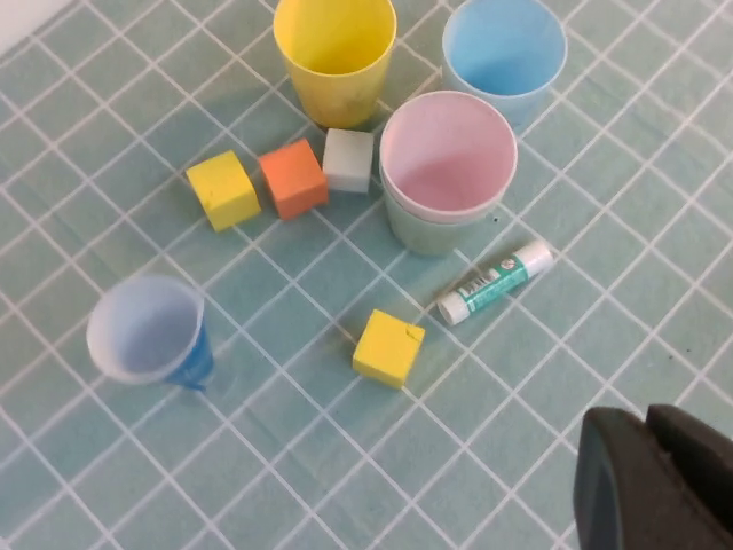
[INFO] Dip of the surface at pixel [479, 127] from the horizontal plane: 78°
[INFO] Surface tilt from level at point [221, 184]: 0°
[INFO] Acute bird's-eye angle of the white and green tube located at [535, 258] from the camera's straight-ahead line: 55°
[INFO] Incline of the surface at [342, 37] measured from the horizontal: 77°
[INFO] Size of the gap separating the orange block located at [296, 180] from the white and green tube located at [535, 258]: 0.10 meters
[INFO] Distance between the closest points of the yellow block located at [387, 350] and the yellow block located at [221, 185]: 0.11 meters
